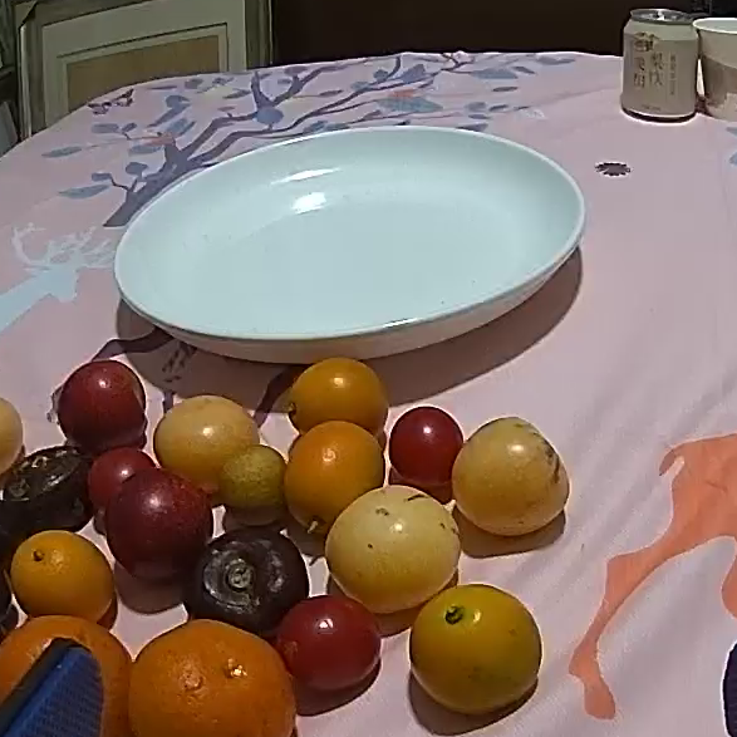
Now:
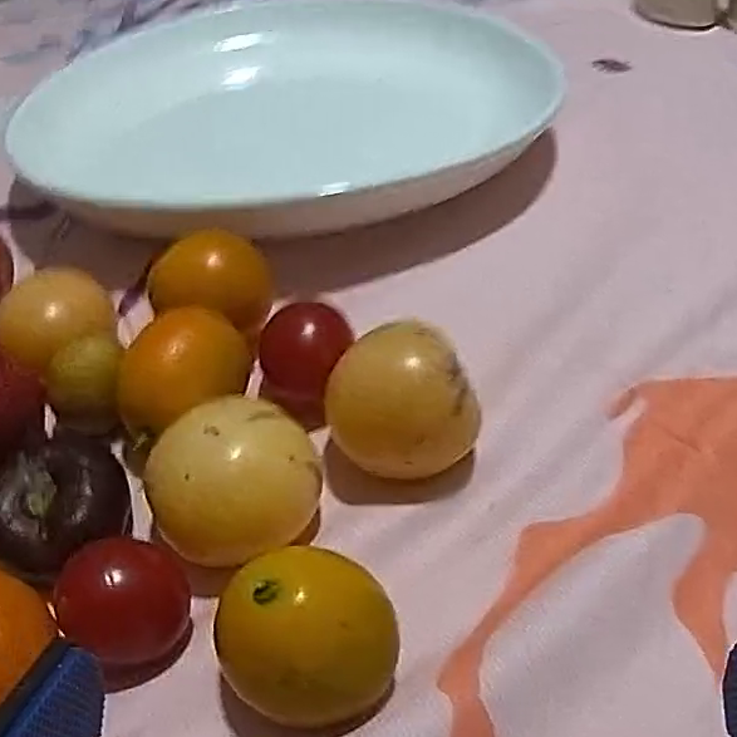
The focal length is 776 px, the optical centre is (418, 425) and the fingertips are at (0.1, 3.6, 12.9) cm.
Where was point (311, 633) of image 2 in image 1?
[489, 640]
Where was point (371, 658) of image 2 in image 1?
[529, 655]
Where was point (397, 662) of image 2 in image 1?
[541, 659]
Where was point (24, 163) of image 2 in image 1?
[140, 304]
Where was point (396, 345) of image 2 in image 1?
[503, 437]
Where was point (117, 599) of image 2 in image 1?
[331, 640]
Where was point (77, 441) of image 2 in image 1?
[254, 532]
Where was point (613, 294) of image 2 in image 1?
[648, 377]
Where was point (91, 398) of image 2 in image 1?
[263, 498]
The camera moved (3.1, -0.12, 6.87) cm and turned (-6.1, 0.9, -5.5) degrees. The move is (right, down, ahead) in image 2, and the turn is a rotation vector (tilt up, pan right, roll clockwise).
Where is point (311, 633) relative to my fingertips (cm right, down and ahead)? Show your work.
In image 1: (489, 640)
Lens distortion: small
With the camera's turn undone = (489, 640) rotated by (6.1, -0.9, 5.5) degrees = (459, 558)
Shift in x = 459 - 311 = 148 px
Pixels from centre = 459 - 418 = 41 px
Depth = (focal length * move right - pixels from centre * move ahead) / shift = (776 * 3.1 - 41 * 6.87) / 148 = (2405.6 - 281.67) / 148 = 2123.93 / 148 = 14.4 cm
Right of the camera = (x - centre x) * depth / focal length = (311 - 418) * 14.4 / 776 = -2.0 cm
Down from the camera = (y - centre y) * depth / focal length = (633 - 425) * 14.4 / 776 = 3.9 cm
Offset = (right, down, depth) - fingertips = (-2.0, 3.9, 14.4) - (0.1, 3.6, 12.9) = (-2.1, 0.3, 1.5) cm
Between the fingers? maybe
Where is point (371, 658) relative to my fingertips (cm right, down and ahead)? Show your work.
In image 1: (529, 655)
Lens distortion: small
With the camera's turn undone = (529, 655) rotated by (6.1, -0.9, 5.5) degrees = (496, 576)
Shift in x = 496 - 371 = 125 px
Pixels from centre = 496 - 418 = 78 px
Depth = (focal length * move right - pixels from centre * move ahead) / shift = (776 * 3.1 - 78 * 6.87) / 125 = (2405.6 - 535.86) / 125 = 1869.74 / 125 = 15.0 cm
Right of the camera: about -1.0 cm
Down from the camera: about 4.7 cm
Offset = (right, down, depth) - fingertips = (-1.0, 4.7, 15.0) - (0.1, 3.6, 12.9) = (-1.1, 1.1, 2.1) cm
Between the fingers? no
